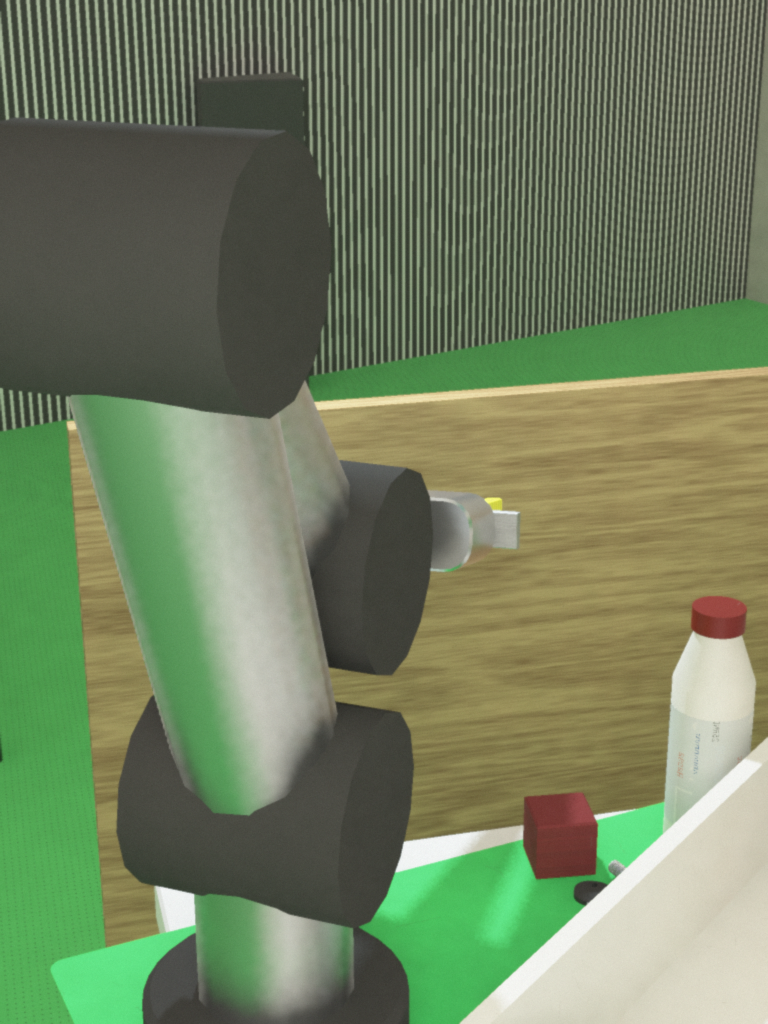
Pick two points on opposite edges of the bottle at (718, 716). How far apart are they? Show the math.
Actual size ≈ 4.5 cm
Edges: (670, 713), (752, 719)
Size in the image = √((752 - 670)² + (719 - 713)²) = 82 px
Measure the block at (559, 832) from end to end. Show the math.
Actual size ≈ 4.7 cm
Edges: (557, 794), (563, 876)
Size in the image = √((563 - 557)² + (876 - 794)²) = 82 px
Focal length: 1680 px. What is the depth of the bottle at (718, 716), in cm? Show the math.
Depth = focal length · actual size / size in the image = 1680 · 4.5 / 82 = 92.2 cm
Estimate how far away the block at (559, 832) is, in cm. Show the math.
Depth = focal length · actual size / size in the image = 1680 · 4.7 / 82 = 96.3 cm
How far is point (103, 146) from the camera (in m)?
0.56
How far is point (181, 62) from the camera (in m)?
3.71
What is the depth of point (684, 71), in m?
4.50
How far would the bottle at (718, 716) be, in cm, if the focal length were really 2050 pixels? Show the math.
Depth = focal length · actual size / size in the image = 2050 · 4.5 / 82 = 112.5 cm
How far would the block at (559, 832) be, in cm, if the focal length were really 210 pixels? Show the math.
Depth = focal length · actual size / size in the image = 210 · 4.7 / 82 = 12.0 cm
